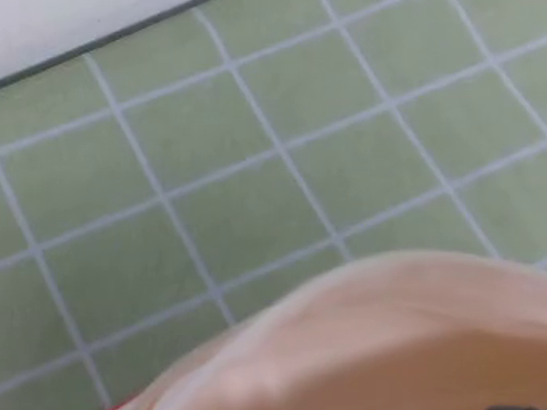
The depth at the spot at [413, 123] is 42.8 centimetres.
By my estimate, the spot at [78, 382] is 35.2 centimetres from the camera.
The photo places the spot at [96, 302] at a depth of 36.9 centimetres.
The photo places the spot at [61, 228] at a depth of 38.2 centimetres.
